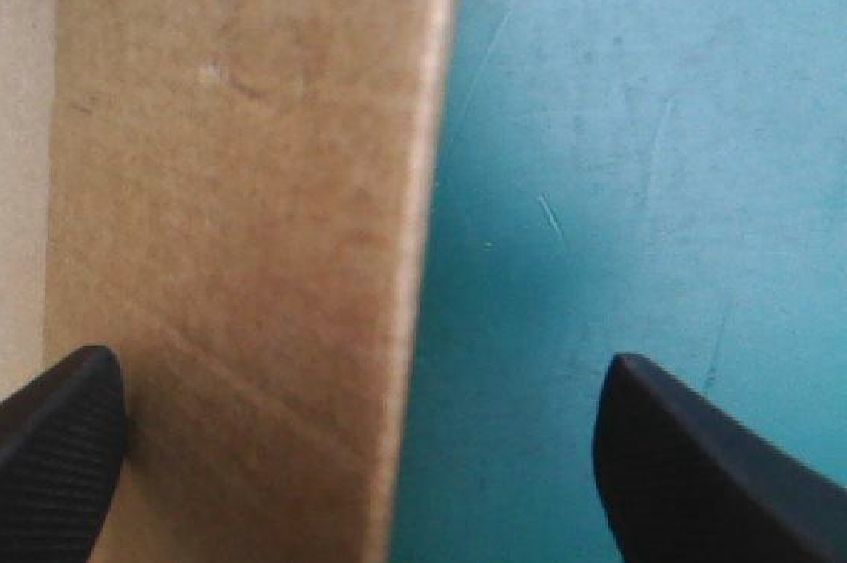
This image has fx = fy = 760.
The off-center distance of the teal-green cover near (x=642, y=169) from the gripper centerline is 7 cm right.
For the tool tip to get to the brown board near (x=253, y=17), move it 1 cm left, 6 cm up and 0 cm back.
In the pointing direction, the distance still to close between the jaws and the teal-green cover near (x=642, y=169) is 6 cm.
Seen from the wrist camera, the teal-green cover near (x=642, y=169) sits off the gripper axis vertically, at 2 cm up.
